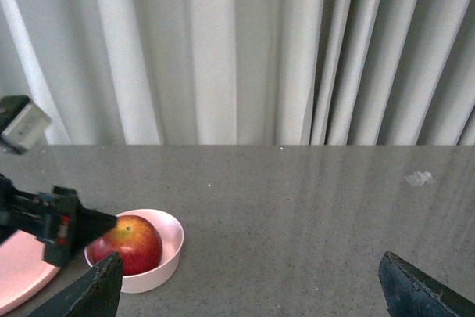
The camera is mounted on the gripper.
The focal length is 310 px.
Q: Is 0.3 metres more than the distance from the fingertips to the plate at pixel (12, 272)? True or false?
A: False
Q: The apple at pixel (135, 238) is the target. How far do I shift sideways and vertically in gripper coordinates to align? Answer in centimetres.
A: Left 11.1 centimetres, down 15.5 centimetres
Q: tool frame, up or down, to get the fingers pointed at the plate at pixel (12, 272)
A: Down
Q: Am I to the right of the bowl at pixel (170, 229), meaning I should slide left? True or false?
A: True
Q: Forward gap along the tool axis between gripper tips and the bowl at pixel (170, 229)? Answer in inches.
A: 10.2 inches
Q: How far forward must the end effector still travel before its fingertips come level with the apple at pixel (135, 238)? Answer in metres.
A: 0.204 metres
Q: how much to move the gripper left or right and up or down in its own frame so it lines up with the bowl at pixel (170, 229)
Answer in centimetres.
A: Left 8.2 centimetres, down 18.5 centimetres
